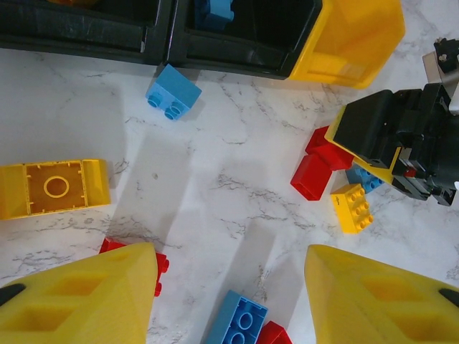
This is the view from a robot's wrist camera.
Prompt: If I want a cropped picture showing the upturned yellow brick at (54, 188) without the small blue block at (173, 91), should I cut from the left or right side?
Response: right

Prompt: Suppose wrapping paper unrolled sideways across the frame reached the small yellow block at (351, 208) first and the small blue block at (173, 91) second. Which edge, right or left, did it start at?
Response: right

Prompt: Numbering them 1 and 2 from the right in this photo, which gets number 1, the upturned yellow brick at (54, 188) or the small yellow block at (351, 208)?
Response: the small yellow block

